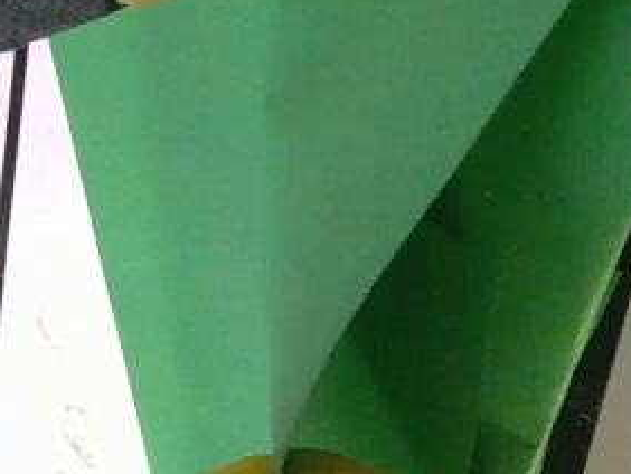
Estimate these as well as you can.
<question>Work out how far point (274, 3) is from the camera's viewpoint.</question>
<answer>It's roughly 4.0 inches from the lens.</answer>
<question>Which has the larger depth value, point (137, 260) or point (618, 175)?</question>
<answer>Point (137, 260) is further away.</answer>
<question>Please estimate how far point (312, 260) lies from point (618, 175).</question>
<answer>Roughly 1.4 inches in a straight line.</answer>
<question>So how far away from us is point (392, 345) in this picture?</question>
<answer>Estimated at 3.8 inches.</answer>
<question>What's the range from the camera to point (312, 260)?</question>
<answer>Somewhere near 4.0 inches.</answer>
